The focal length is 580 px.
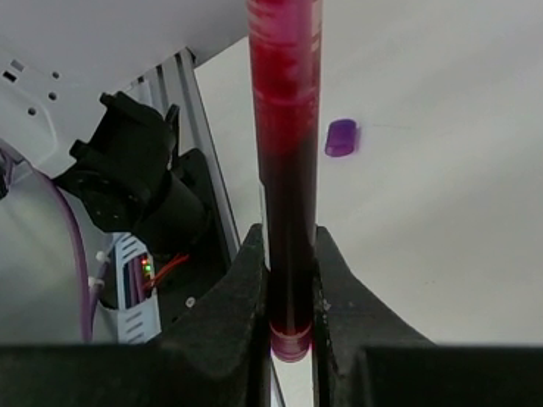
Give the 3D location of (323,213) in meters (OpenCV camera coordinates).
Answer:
(0.043, 0.008, 0.476)

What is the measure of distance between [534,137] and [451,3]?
0.20 metres

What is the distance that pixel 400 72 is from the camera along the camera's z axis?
523mm

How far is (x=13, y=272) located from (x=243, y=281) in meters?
0.61

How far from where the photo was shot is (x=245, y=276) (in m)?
0.11

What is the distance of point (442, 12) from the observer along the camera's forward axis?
54.2 cm

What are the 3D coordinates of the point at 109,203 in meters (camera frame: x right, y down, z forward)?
(-0.122, -0.001, 0.441)

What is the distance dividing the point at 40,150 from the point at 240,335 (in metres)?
0.37

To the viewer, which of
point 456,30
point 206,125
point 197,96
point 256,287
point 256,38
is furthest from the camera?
point 197,96

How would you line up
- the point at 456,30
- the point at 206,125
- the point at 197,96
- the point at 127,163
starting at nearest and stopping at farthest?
the point at 127,163 → the point at 456,30 → the point at 206,125 → the point at 197,96

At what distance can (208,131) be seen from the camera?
2.038 ft

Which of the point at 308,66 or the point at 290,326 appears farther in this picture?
the point at 290,326

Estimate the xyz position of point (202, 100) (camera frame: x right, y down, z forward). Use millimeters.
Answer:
(-79, -120, 664)

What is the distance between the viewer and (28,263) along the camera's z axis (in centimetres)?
64.9

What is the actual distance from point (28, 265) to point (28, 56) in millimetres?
310

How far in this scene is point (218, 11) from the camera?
730 mm

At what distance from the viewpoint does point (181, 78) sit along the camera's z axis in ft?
2.34

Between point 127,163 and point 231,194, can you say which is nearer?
point 127,163

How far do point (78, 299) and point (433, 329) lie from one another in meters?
0.35

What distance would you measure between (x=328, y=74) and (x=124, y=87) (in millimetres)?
326

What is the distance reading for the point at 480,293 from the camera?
37.1 centimetres

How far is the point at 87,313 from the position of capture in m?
0.53
